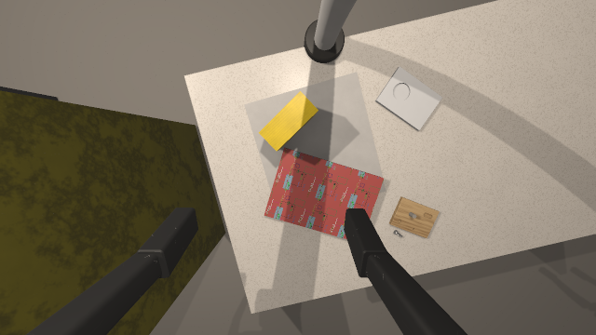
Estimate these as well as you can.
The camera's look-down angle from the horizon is 84°.
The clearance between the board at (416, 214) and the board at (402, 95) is 17 cm.
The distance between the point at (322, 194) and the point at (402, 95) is 30 cm.
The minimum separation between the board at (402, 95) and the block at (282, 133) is 15 cm.
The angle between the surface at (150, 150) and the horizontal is 90°.
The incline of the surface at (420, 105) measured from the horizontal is 0°.
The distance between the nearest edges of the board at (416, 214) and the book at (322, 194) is 6 cm.
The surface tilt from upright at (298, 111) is 90°.
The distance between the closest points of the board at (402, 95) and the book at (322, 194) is 14 cm.
